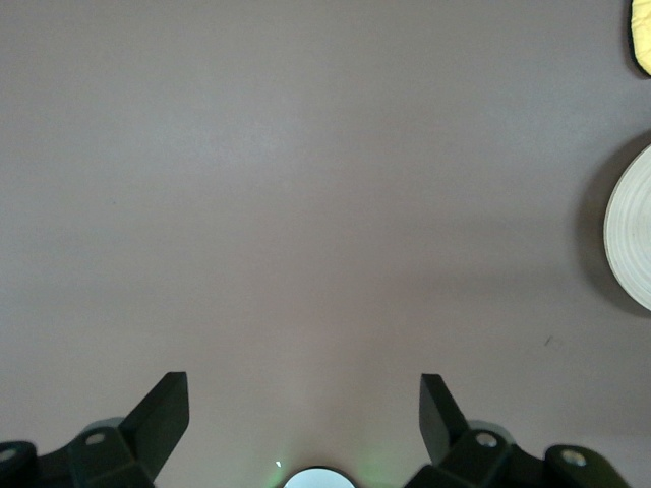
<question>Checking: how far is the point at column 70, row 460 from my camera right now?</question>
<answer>10.0 centimeters.</answer>
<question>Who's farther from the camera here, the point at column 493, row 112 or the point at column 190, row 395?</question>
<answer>The point at column 190, row 395.</answer>
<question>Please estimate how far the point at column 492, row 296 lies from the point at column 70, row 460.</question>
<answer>62.9 centimeters.</answer>
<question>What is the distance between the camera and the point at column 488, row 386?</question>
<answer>66.4 centimeters.</answer>
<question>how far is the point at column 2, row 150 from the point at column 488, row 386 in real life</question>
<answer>90.0 centimeters.</answer>
